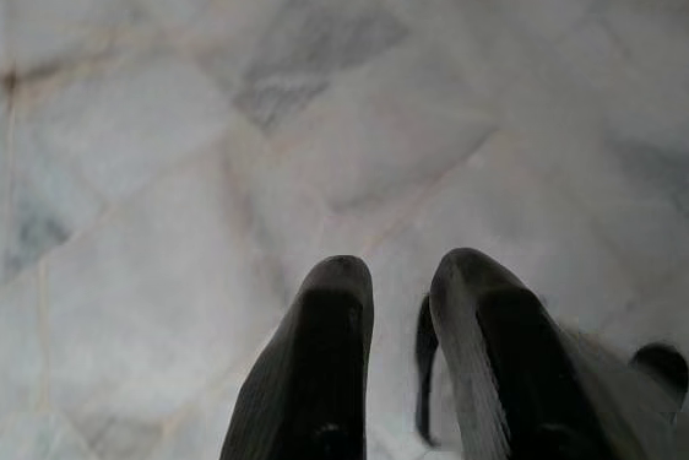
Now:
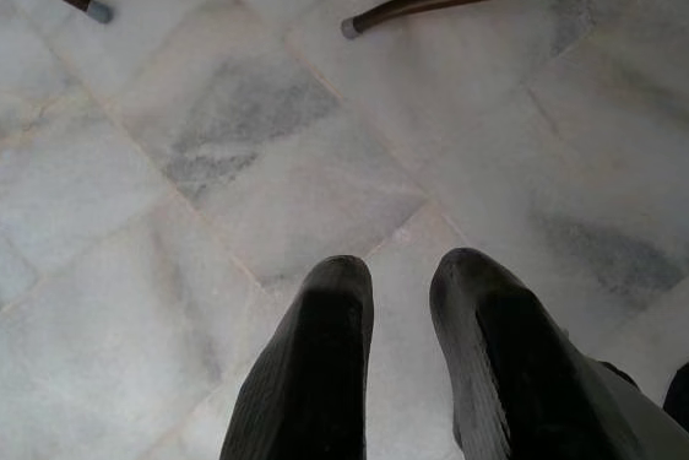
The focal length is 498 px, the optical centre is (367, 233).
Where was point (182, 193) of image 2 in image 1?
[252, 121]
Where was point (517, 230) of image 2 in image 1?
[592, 155]
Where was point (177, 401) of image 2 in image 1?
[248, 327]
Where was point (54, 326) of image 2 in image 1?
[123, 254]
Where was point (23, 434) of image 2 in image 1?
[93, 361]
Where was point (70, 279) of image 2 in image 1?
[139, 207]
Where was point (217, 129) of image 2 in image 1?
[287, 59]
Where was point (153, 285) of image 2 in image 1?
[224, 212]
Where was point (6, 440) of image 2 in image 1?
[77, 366]
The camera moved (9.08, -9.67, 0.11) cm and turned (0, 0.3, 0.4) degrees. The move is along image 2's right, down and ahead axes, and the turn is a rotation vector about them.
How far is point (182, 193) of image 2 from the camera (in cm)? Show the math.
In image 1: (252, 121)
Lens distortion: small
Without the rotation = (252, 121) rotated by (0, -0.3, -0.4) degrees = (248, 122)
Shift in y = 122 - 193 = -71 px
Pixels from centre = 122 - 233 = -111 px
Depth = (focal length * move down - pixels from centre * move ahead) / shift = (498 * (-9.67) - (-111) * 0.11) / (-71) = (-4815.66 - (-12.21)) / (-71) = -4803.45 / (-71) = 67.7 cm
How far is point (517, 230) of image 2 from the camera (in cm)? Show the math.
In image 1: (592, 155)
Lens distortion: small
Without the rotation = (592, 155) rotated by (0, -0.3, -0.4) degrees = (588, 154)
Shift in y = 154 - 230 = -76 px
Pixels from centre = 154 - 233 = -79 px
Depth = (focal length * move down - pixels from centre * move ahead) / shift = (498 * (-9.67) - (-79) * 0.11) / (-76) = (-4815.66 - (-8.69)) / (-76) = -4806.97 / (-76) = 63.2 cm
